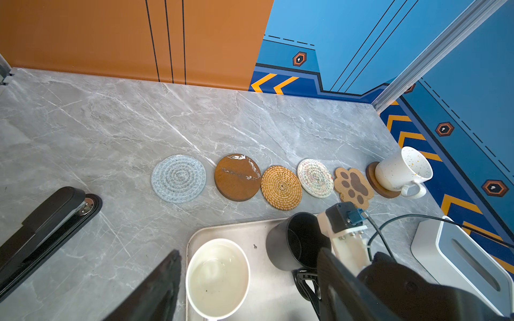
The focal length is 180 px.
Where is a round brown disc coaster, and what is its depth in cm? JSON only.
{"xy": [238, 177], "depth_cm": 41.1}
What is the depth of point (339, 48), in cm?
55.6
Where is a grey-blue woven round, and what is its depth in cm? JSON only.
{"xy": [179, 176], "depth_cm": 38.1}
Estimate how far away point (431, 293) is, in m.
0.11
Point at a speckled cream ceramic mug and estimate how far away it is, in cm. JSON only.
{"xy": [404, 169], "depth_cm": 44.9}
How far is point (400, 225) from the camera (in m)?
0.48
